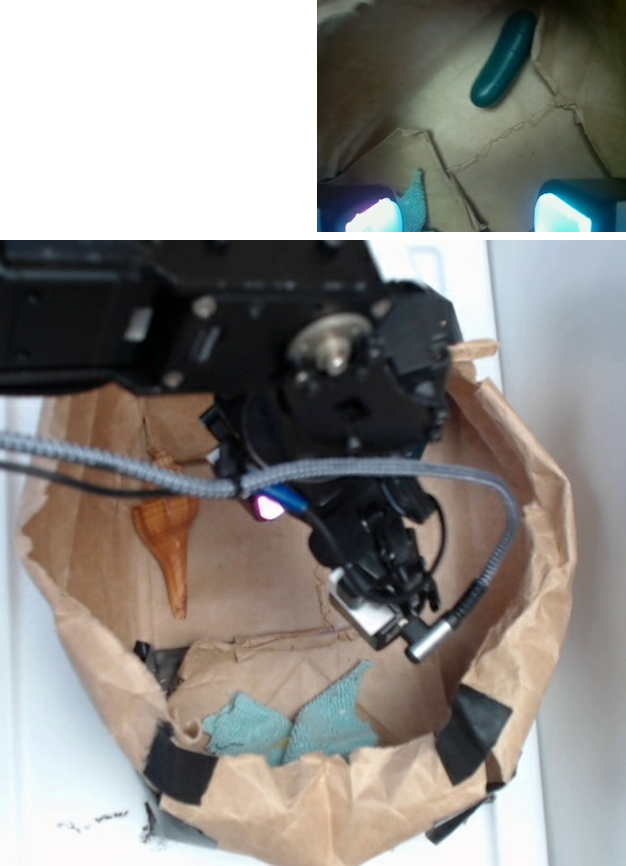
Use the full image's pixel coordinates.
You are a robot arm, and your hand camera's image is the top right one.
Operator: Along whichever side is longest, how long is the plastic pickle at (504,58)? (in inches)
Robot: 2.8
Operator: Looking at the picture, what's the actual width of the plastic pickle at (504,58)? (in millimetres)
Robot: 23
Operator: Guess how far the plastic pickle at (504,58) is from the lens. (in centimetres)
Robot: 12.5
